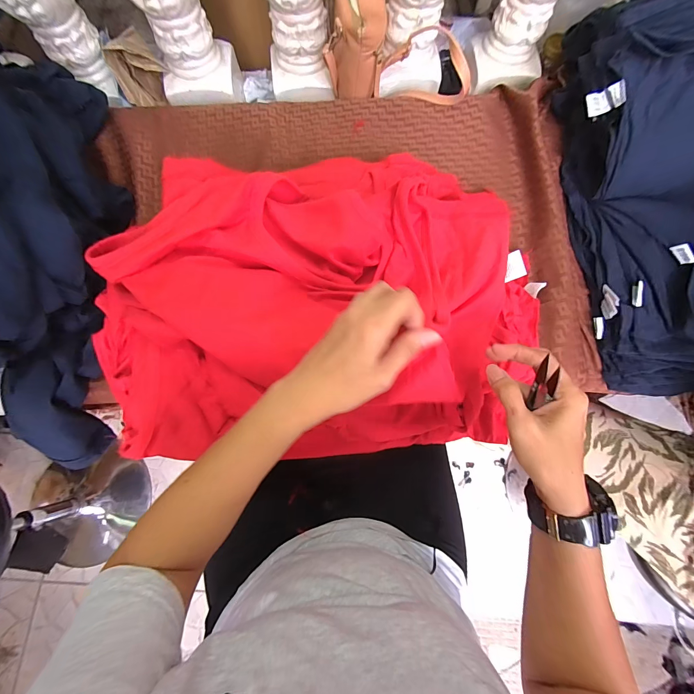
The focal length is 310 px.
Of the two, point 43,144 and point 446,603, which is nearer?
point 446,603

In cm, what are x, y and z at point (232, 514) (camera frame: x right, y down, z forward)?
(-11.0, 16.1, 29.8)

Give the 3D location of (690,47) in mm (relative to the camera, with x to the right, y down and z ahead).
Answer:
(470, -410, 425)

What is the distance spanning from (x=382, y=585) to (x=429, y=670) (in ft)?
0.372

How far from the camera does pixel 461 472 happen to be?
40.96 inches

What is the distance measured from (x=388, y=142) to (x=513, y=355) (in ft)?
1.535

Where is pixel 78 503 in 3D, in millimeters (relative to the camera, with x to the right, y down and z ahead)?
(-809, 473, 935)

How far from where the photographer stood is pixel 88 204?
41.4 cm

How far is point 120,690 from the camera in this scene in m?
0.195

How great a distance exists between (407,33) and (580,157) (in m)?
0.375

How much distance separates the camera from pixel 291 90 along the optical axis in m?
0.609

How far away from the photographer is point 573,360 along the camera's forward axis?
0.470 meters

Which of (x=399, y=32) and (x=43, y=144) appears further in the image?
(x=399, y=32)

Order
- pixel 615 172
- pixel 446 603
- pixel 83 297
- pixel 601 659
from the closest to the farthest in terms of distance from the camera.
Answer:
pixel 601 659, pixel 446 603, pixel 83 297, pixel 615 172

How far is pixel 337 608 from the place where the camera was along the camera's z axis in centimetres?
28.0

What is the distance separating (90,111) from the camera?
0.507 meters

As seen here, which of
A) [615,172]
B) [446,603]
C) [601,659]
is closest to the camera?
[601,659]

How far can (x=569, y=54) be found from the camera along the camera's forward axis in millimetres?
569

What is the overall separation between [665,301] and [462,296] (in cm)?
36.6

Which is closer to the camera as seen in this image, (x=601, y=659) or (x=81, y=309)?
(x=601, y=659)

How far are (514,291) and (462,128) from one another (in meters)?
0.334

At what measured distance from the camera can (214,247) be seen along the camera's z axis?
0.341 meters

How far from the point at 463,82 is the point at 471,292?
41.0 centimetres
